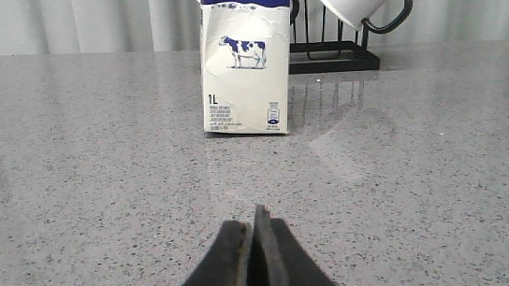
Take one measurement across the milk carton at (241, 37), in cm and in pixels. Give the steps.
True size ≈ 7.1 cm
Opposite edges: (201, 37), (288, 37)
Size in the image = 288 - 201 = 87 px
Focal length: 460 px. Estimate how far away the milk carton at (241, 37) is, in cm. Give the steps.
Depth = focal length × true size / size in the image = 460 × 7.1 / 87 = 37.5 cm
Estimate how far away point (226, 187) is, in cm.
32.5
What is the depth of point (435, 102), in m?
0.48
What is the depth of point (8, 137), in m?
0.43
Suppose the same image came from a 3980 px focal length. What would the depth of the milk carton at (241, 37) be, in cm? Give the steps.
Depth = focal length × true size / size in the image = 3980 × 7.1 / 87 = 324.8 cm
